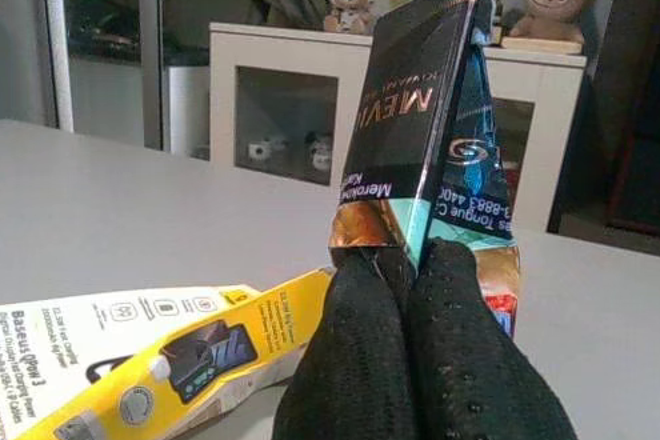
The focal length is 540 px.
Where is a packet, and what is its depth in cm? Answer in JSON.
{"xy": [424, 179], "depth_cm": 10.0}
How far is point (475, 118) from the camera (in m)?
0.113
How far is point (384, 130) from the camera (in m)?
0.113
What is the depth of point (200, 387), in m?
0.239
